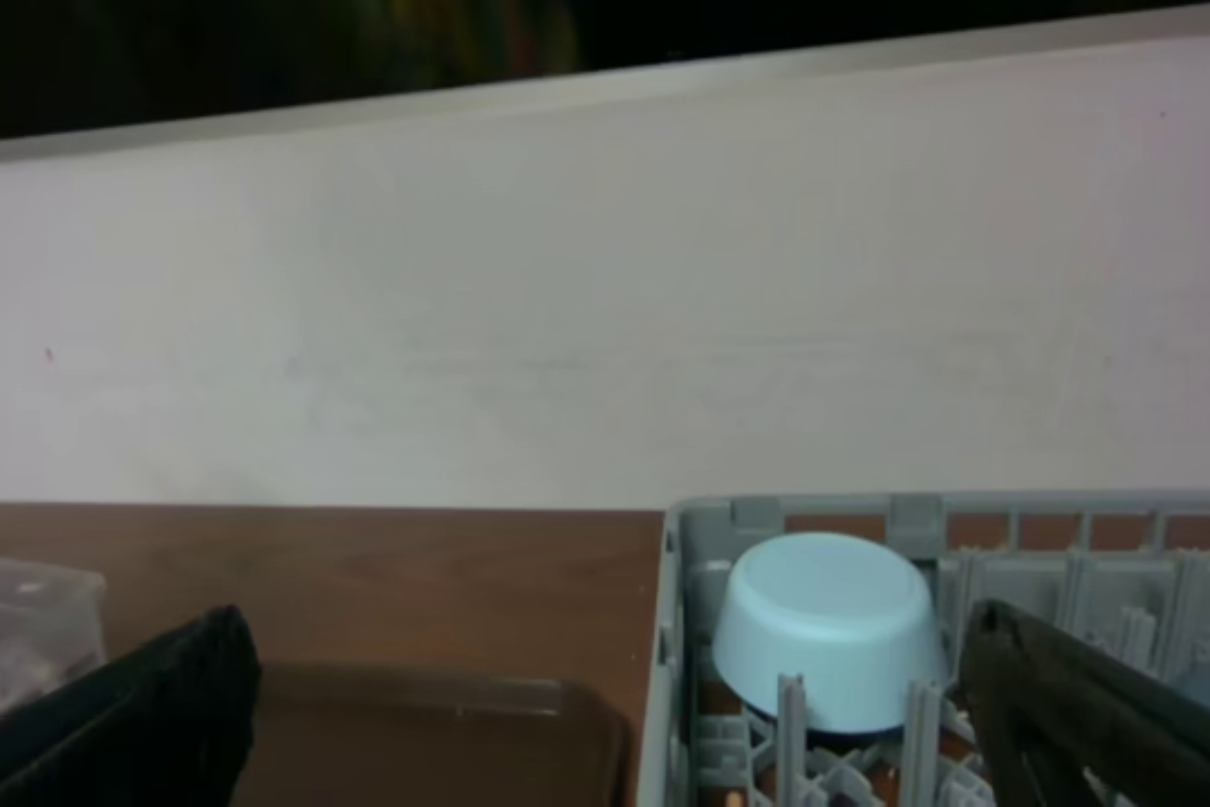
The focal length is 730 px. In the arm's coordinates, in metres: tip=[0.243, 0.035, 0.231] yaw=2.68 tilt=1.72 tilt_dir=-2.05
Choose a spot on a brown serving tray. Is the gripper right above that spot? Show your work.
Brown serving tray: at (370, 736)
Where the gripper would land: below the image
Gap right in the image ≈ -0.156 m
Gap up in the image ≈ 0.270 m
Image right, in the arm's axes = (cos(yaw), sin(yaw)) = (cos(2.68), sin(2.68)) = (-0.895, 0.445)
Image up, in the arm's axes = (-sin(yaw), cos(yaw)) = (-0.445, -0.895)
Move = gap right × image right + gap up × image up = -0.156 × (-0.895, 0.445) + 0.270 × (-0.445, -0.895) = (0.019, -0.311) m
Goal = tip + move = (0.243, 0.035) + (0.019, -0.311) = (0.262, -0.276) m
Distance to move = √(0.019² + (-0.311)²) = 0.312 m
Lined up (within 0.02 m)? 0.312 ≥ 0.02, so no
